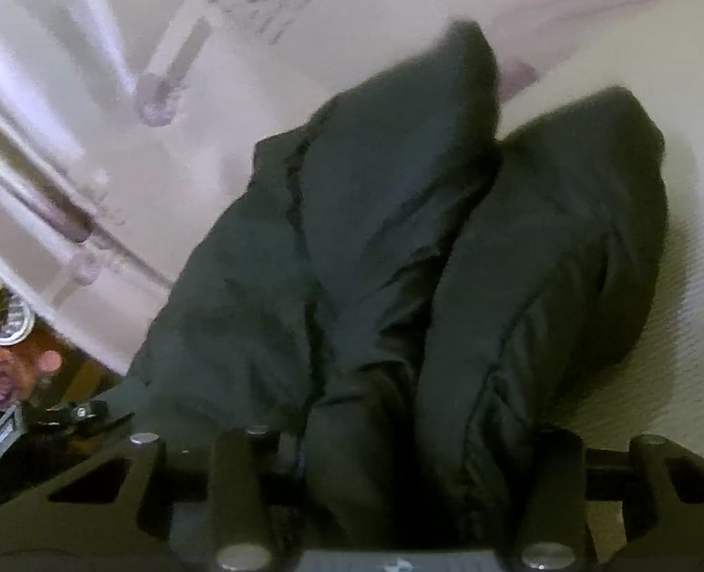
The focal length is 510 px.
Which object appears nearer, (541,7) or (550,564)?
(550,564)

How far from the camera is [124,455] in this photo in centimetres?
8.1

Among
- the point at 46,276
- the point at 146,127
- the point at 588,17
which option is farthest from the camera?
the point at 46,276

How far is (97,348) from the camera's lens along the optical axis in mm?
1077

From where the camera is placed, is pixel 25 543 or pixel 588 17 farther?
pixel 588 17

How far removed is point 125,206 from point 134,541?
2.484ft

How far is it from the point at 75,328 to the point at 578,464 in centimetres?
119.5

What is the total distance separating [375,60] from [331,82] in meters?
0.06

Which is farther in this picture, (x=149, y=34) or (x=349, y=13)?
(x=149, y=34)

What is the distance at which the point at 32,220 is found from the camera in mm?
1014

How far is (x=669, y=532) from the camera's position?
53mm

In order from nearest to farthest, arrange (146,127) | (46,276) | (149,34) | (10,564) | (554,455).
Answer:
(10,564) < (554,455) < (149,34) < (146,127) < (46,276)

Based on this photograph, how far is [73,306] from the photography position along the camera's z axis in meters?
1.07

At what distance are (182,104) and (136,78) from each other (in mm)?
81

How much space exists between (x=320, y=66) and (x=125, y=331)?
0.83 m

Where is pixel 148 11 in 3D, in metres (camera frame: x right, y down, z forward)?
(-0.268, -0.348, 0.562)

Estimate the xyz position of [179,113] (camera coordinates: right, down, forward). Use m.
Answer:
(-0.244, -0.239, 0.670)

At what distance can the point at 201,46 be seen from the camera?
584mm

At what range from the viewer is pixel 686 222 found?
176 mm

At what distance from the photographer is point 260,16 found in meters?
0.47

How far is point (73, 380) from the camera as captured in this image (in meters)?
1.05

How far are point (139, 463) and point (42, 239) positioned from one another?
118.5 centimetres

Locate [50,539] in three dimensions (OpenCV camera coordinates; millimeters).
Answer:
(-41, 33, 55)
